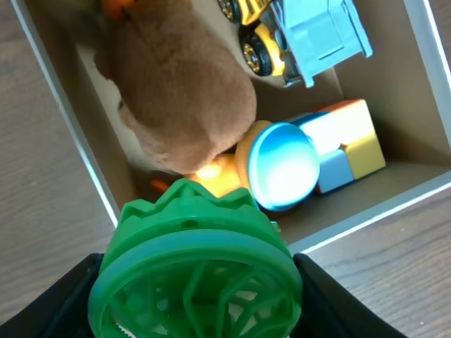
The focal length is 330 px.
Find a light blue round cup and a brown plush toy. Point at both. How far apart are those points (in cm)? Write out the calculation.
Light blue round cup: at (283, 165), depth ≈ 19.1 cm
Brown plush toy: at (181, 88), depth ≈ 17.5 cm
Offset in the image plane ≈ 7.1 cm
Depth offset = 19.1 - 17.5 = 1.6 cm
Total distance = sqrt(offset in the image plane^2 + depth offset^2) = sqrt(7.1^2 + 1.6^2) = 7.3 cm
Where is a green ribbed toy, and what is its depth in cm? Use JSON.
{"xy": [194, 267], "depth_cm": 7.1}
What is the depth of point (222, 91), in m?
0.179
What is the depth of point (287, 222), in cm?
20.5
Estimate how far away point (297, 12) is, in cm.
18.7
